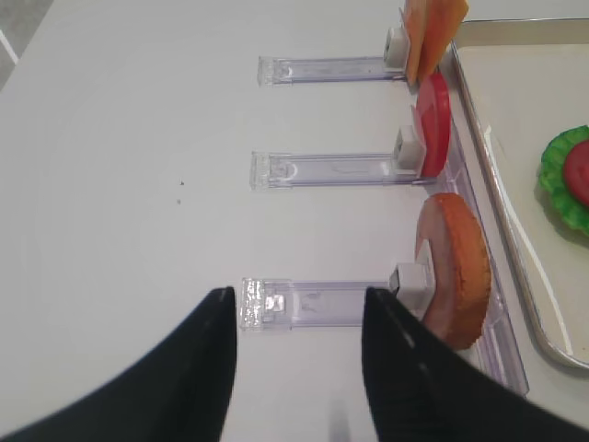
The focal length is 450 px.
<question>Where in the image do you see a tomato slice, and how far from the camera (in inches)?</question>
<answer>433,124, 13.9 inches</answer>
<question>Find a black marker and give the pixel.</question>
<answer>There isn't a black marker in this view.</answer>
